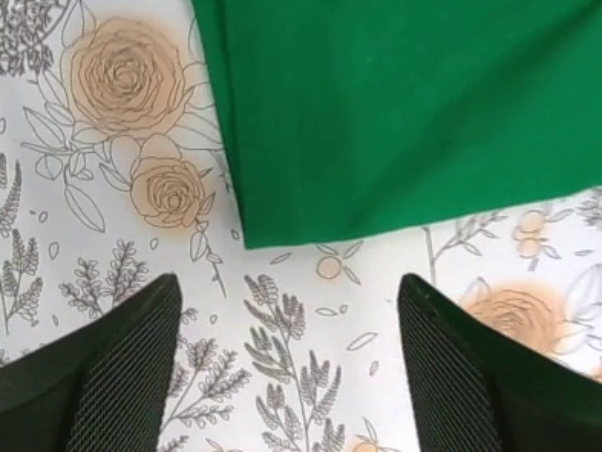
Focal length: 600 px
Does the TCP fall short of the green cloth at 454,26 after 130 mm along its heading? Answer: Nope.
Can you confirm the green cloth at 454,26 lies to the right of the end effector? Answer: Yep.
